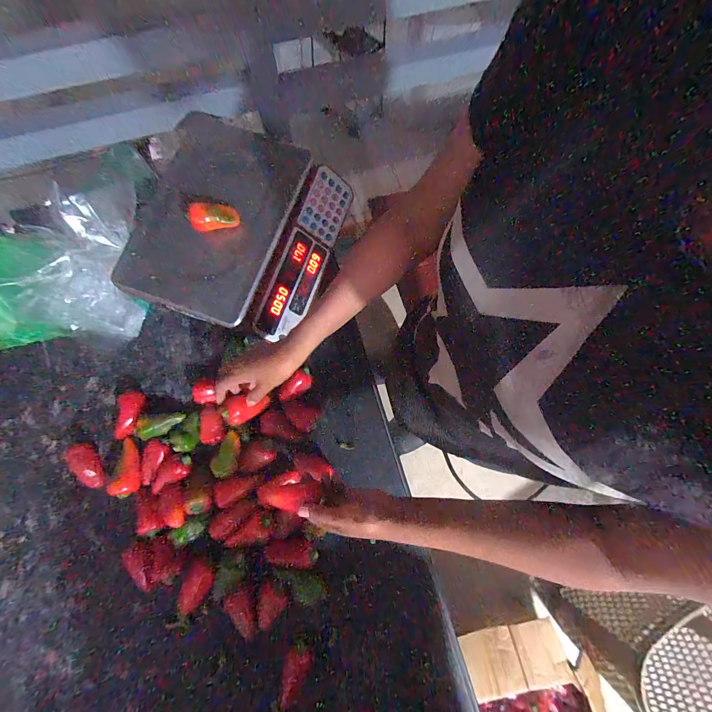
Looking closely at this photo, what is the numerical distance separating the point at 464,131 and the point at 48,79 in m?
0.666

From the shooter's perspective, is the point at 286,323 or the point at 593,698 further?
the point at 593,698

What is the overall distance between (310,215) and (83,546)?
0.687m

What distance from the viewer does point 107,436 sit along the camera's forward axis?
0.557m

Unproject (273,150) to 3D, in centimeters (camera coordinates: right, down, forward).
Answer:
(-14.3, -35.6, 55.2)

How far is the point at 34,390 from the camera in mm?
569

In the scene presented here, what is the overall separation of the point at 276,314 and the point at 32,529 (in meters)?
0.542

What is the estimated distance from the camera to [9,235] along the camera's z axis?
0.551 metres

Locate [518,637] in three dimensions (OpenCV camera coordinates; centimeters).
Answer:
(47.0, 81.3, 92.1)

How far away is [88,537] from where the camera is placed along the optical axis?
1.768ft

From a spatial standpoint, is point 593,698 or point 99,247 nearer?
point 99,247

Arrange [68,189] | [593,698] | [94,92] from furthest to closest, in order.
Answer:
1. [593,698]
2. [68,189]
3. [94,92]

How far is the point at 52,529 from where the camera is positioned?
1.757 feet

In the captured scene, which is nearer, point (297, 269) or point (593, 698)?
point (297, 269)

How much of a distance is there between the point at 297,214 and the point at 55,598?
744 mm

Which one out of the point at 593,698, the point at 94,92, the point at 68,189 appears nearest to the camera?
the point at 94,92

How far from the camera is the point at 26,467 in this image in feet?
1.804

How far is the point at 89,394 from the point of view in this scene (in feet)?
1.908

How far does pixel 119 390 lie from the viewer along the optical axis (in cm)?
57.9

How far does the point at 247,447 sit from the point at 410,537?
0.308 m

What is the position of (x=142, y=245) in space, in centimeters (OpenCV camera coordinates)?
(-34.5, -18.0, 51.6)

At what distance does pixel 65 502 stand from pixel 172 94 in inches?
28.47

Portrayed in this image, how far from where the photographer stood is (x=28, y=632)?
493 mm
